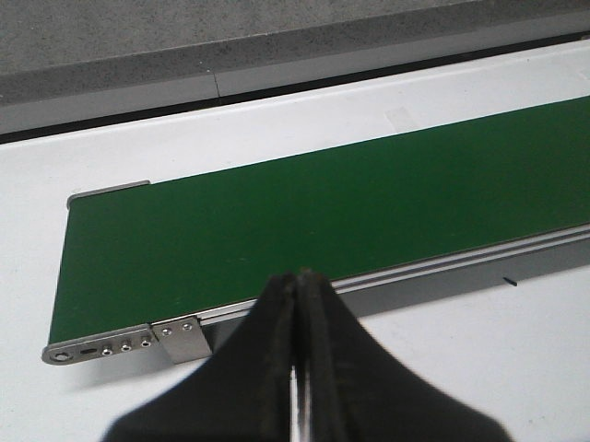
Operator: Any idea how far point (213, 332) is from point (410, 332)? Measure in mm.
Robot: 173 mm
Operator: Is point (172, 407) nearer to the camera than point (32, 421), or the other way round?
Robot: point (172, 407)
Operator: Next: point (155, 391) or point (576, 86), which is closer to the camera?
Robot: point (155, 391)
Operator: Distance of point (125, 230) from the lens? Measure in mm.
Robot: 401 mm
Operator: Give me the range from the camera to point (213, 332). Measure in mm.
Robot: 403 mm
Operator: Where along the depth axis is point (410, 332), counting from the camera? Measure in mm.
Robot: 394 mm
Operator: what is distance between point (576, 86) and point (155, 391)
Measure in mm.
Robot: 622 mm
